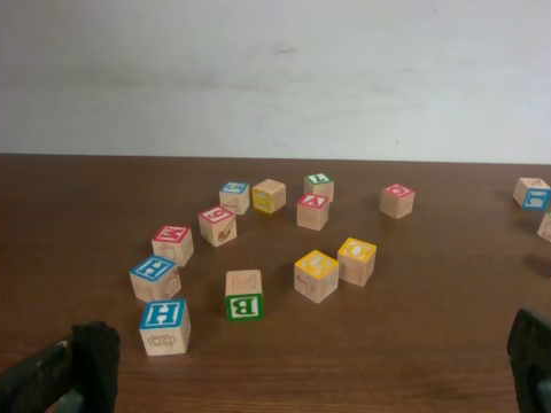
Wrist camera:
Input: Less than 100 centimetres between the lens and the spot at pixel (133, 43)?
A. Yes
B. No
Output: A
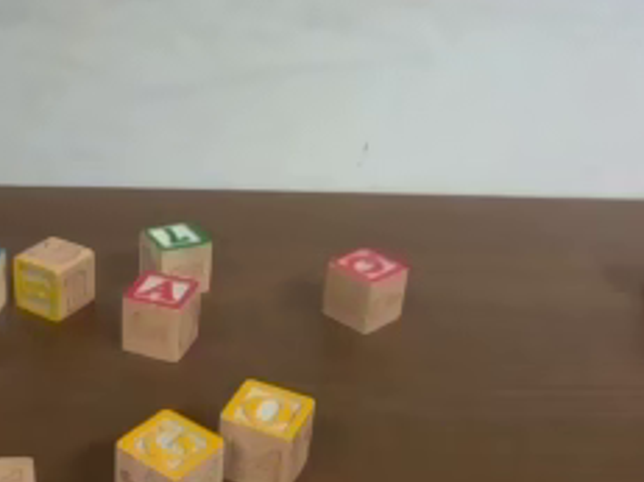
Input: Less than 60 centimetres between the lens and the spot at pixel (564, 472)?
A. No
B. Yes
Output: B
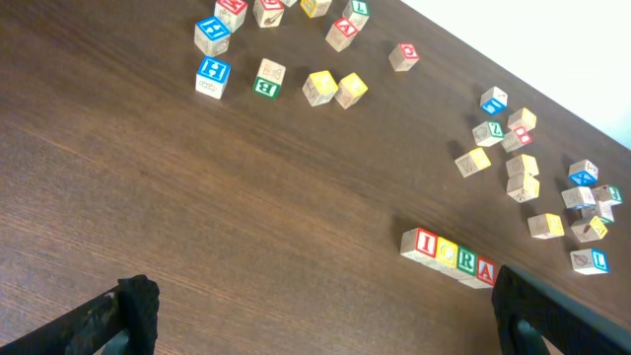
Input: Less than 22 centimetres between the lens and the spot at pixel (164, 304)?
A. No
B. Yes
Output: B
